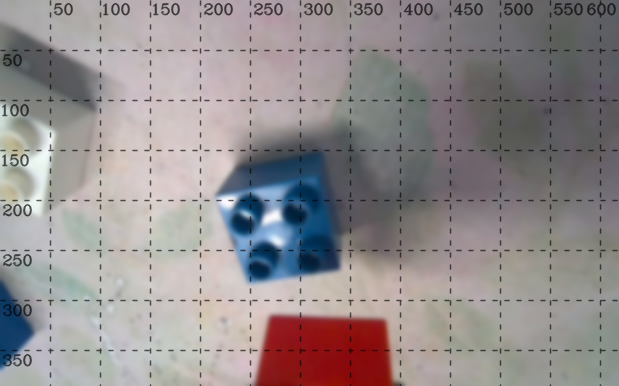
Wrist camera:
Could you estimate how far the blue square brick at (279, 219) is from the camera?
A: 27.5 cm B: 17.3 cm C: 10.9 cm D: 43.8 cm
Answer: C
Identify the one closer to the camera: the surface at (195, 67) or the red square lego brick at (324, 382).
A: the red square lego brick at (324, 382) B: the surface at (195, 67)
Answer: A
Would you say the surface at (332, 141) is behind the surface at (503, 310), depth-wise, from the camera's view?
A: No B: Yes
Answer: A
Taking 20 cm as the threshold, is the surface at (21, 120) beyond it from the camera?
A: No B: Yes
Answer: A
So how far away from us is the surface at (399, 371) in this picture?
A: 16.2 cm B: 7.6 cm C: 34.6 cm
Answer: A
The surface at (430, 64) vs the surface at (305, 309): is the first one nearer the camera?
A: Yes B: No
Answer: A
